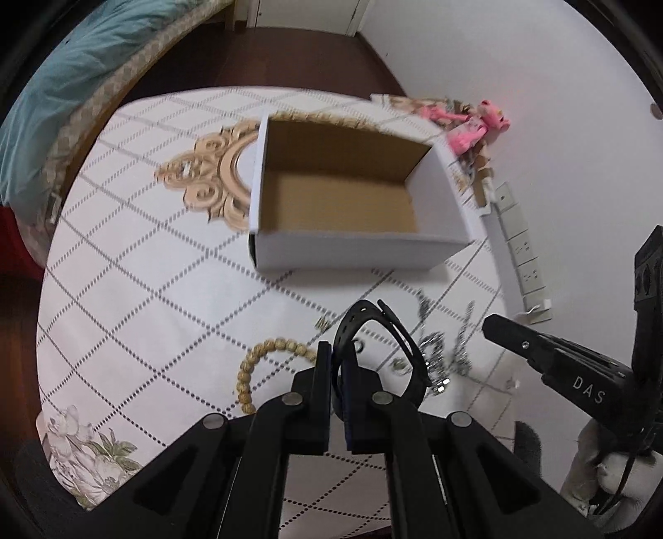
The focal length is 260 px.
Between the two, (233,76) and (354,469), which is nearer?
(354,469)

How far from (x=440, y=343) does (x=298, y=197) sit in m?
0.21

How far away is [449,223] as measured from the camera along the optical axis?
221 millimetres

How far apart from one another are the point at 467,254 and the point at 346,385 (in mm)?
268

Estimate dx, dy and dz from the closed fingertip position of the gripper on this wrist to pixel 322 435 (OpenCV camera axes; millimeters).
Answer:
(-3, 11, -65)

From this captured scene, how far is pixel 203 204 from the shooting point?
0.22m

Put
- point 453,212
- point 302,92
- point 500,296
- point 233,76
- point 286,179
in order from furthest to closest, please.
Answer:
1. point 233,76
2. point 302,92
3. point 500,296
4. point 286,179
5. point 453,212

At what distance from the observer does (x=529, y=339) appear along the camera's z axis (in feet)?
0.41

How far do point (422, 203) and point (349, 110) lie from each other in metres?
0.20

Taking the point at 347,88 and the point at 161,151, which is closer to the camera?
the point at 161,151

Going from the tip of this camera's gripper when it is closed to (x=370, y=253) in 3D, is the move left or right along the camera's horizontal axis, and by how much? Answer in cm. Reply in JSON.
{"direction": "right", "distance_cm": 3.0}

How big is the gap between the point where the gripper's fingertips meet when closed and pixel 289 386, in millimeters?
86

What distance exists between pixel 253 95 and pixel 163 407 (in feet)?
1.30

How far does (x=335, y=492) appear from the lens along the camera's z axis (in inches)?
6.63

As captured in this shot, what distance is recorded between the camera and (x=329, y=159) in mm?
244

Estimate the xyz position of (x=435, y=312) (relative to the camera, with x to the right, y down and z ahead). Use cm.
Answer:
(10.6, 3.2, 24.8)

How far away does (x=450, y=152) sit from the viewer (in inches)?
13.87

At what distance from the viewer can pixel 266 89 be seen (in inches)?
11.60

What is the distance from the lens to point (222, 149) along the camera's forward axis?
0.797ft

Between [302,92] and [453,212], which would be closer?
[453,212]

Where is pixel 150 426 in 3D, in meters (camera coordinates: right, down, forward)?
(-0.154, 0.121, 0.146)

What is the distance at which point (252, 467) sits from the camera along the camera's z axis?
1.92 inches

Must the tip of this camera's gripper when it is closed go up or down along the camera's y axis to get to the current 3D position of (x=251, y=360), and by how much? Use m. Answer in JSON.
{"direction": "down", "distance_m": 0.027}

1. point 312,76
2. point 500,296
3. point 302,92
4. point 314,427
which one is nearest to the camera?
point 314,427

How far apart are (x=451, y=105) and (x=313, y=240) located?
972 mm

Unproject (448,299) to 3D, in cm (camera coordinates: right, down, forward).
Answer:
(12.6, 1.9, 25.8)

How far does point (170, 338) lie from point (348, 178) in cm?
24.1
